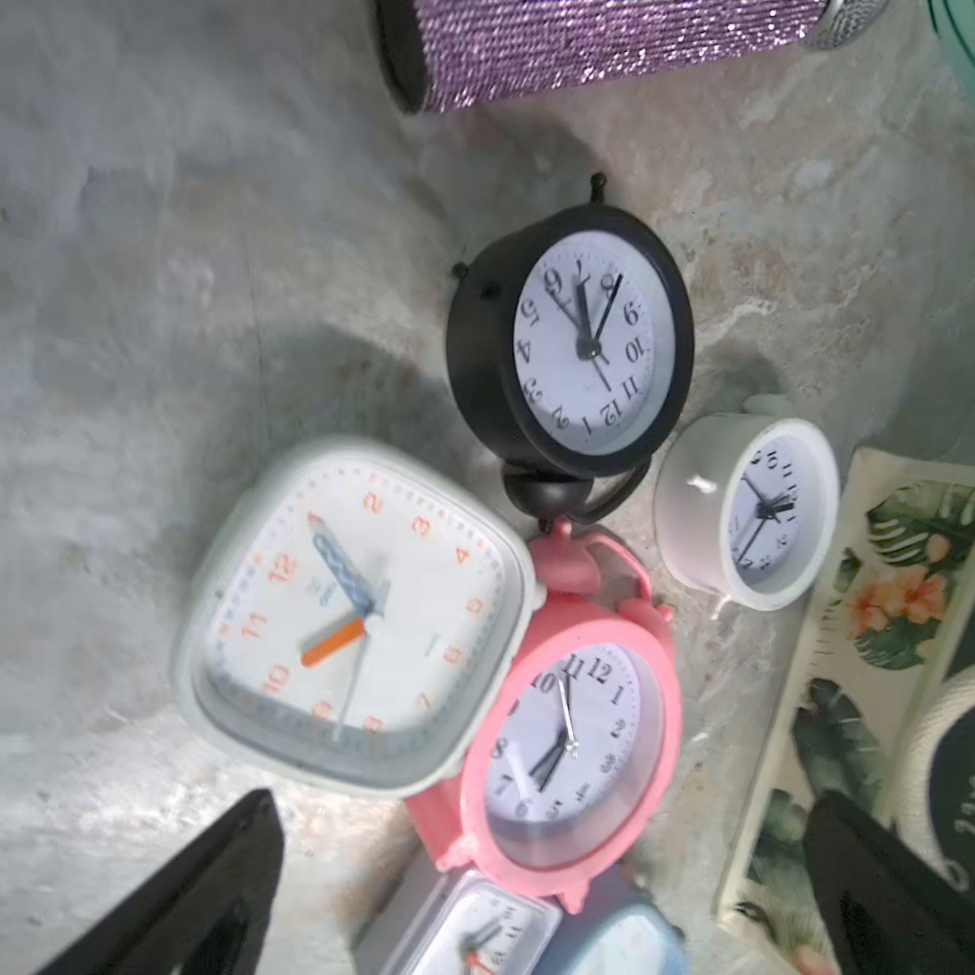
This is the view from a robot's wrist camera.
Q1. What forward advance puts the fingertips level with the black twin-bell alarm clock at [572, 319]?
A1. 13.8 cm

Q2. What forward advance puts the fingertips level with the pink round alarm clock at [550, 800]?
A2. 8.6 cm

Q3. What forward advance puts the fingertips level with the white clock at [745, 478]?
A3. 16.8 cm

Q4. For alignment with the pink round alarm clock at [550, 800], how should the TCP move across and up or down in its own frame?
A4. Right: 0.3 cm and down: 11.7 cm

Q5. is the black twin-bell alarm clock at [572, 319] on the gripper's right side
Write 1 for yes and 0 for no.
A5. 1

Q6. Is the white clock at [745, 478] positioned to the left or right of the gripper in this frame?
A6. Right

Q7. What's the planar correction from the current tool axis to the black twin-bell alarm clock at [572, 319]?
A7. Right: 1.0 cm and up: 5.3 cm

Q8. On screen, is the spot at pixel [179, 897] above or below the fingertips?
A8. Below

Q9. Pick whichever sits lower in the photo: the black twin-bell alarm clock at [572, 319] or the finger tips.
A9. The finger tips

